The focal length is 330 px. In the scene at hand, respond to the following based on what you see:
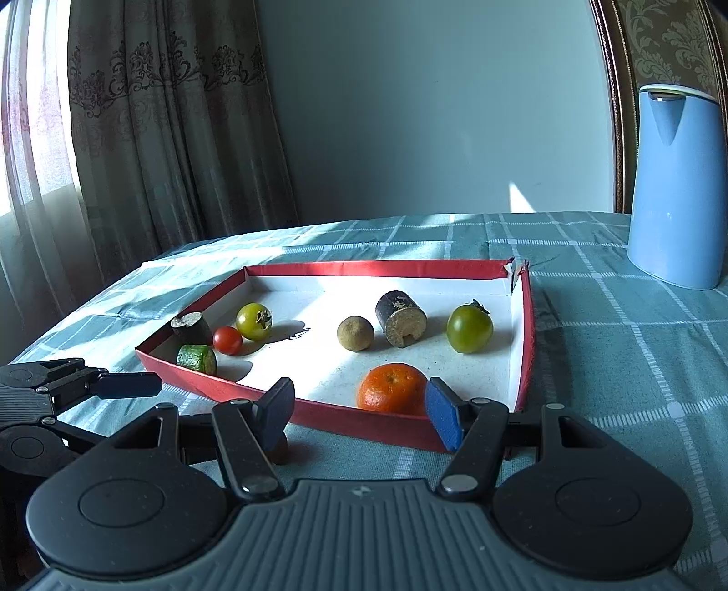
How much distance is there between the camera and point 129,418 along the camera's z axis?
230 millimetres

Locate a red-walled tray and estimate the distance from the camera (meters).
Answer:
[396, 430], 0.171 meters

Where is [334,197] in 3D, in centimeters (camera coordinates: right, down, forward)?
(-10.0, -41.0, 129.2)

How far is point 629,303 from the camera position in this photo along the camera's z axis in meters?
0.254

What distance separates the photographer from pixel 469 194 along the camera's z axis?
3.336ft

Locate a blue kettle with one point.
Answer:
(674, 189)

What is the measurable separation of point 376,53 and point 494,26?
413 mm

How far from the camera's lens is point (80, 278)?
0.754 m

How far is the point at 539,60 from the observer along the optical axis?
686 mm

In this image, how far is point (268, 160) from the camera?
4.246 feet

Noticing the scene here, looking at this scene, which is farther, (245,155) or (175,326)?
(245,155)

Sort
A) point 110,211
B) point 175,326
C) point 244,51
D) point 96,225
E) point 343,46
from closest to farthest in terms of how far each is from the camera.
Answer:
point 175,326 < point 96,225 < point 110,211 < point 343,46 < point 244,51

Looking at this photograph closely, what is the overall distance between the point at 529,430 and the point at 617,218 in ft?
1.996

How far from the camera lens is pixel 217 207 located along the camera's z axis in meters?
1.065

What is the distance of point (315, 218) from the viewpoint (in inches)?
54.52

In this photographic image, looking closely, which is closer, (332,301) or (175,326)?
(175,326)

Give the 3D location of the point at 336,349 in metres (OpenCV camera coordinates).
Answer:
(-0.019, 0.039, 0.279)

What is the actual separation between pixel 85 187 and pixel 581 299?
3.706 feet

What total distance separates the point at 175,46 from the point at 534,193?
4.171 feet
